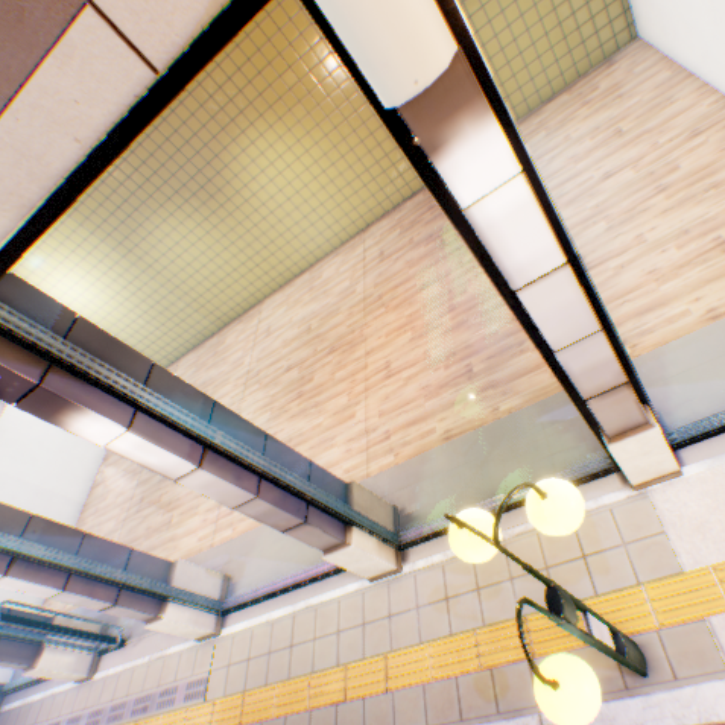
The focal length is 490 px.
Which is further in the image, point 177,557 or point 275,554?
point 177,557

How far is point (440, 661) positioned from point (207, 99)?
30.3 ft

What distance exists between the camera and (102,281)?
11563 millimetres

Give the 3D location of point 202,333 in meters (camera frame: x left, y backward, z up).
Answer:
(3.88, -12.58, 0.65)

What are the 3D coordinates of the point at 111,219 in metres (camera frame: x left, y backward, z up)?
(4.95, -10.53, 2.80)

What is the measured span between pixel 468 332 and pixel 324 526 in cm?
341

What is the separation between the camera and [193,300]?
39.0 feet

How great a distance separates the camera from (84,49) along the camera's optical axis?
188cm

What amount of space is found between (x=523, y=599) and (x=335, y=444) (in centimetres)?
516

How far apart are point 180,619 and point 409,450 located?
3.48 meters

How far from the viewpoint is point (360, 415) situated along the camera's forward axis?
7.05 meters

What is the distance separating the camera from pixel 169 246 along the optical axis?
35.9 feet

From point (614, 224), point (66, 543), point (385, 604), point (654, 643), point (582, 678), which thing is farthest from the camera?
point (614, 224)

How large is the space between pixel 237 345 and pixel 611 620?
9508mm

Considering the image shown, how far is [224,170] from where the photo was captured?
981 centimetres

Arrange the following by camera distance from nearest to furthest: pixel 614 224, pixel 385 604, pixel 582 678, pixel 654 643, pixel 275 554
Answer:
pixel 582 678, pixel 654 643, pixel 385 604, pixel 614 224, pixel 275 554

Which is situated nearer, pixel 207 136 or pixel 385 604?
pixel 385 604

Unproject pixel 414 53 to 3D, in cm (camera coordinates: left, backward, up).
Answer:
(-16, -151, 90)

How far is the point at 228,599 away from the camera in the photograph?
6551mm

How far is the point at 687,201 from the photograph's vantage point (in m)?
5.47

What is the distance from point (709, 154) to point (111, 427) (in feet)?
22.7

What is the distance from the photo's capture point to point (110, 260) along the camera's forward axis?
11190mm

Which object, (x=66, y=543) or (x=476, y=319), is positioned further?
(x=476, y=319)
